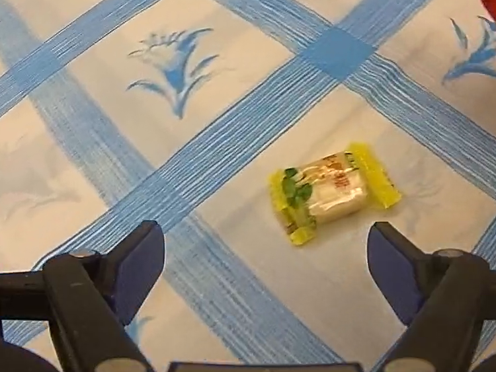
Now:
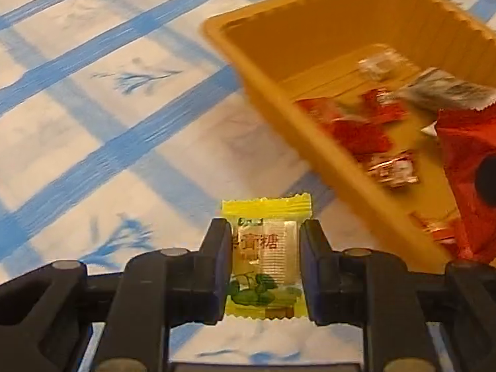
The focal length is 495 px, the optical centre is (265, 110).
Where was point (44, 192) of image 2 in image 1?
out of view
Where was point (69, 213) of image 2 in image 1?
[415, 18]
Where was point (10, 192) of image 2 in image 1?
[323, 1]
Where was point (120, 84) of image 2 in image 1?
out of view
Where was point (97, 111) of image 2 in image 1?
out of view
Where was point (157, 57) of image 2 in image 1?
out of view
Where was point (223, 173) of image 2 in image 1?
out of view
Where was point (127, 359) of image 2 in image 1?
on the gripper
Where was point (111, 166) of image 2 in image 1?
out of view
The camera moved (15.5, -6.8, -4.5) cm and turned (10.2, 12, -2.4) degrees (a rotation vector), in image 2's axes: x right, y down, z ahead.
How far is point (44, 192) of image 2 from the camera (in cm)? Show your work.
Match in image 1: out of view, so can't triangulate
Depth by eye: about 31.4 cm
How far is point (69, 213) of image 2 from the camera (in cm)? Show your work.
Match in image 1: (415, 18)
Lens distortion: too large to triangulate
Depth by eye: about 30.5 cm
